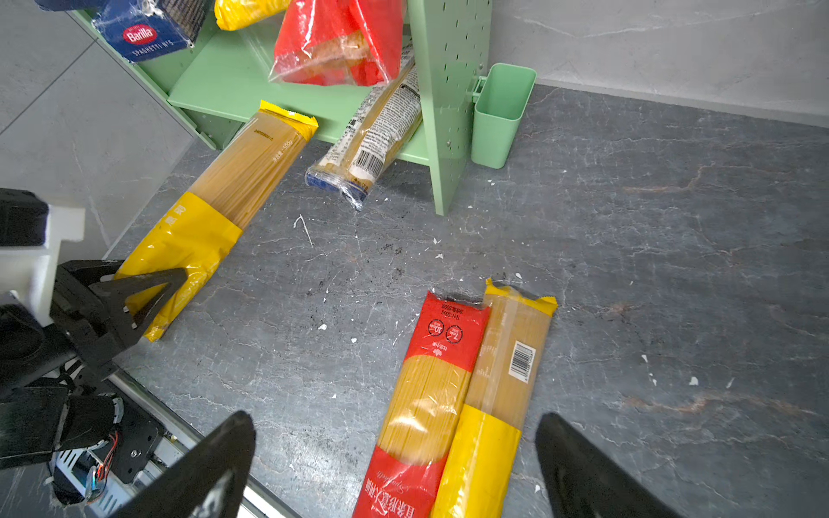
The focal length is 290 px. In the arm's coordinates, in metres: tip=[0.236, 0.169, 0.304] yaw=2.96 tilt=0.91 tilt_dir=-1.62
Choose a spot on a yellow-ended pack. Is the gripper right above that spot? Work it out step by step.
Yellow-ended pack: at (488, 436)
Where the gripper would land: (439, 410)
Error right in the picture ≈ 0.050 m
Error up in the picture ≈ -0.021 m
Picture right, in the arm's axes = (cos(yaw), sin(yaw)) = (cos(2.96), sin(2.96)) = (-0.984, 0.181)
Picture up, in the arm's axes = (-sin(yaw), cos(yaw)) = (-0.181, -0.984)
Move = error right · picture right + error up · picture up = 0.050 · (-0.984, 0.181) + (-0.021) · (-0.181, -0.984) = (-0.045, 0.030) m
Target = tip + move = (0.236, 0.169) + (-0.045, 0.030) = (0.191, 0.199) m
Length of the move = √((-0.045)² + 0.030²) = 0.054 m
Lined up (within 0.02 m)? 0.054 ≥ 0.02, so no
